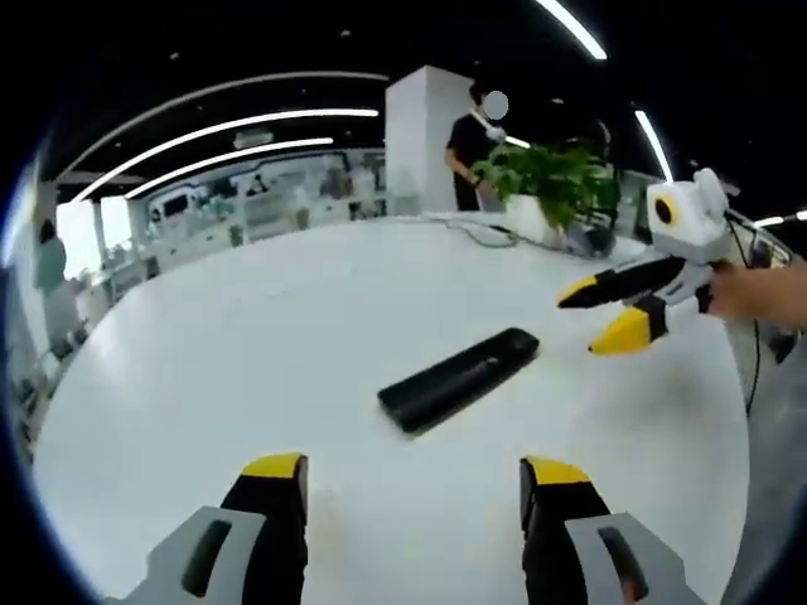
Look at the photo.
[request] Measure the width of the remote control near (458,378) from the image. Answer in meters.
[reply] 0.038
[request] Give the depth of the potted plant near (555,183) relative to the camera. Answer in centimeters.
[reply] 51.4
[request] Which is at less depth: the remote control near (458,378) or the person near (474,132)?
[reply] remote control
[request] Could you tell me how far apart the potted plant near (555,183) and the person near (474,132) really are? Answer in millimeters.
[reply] 1052
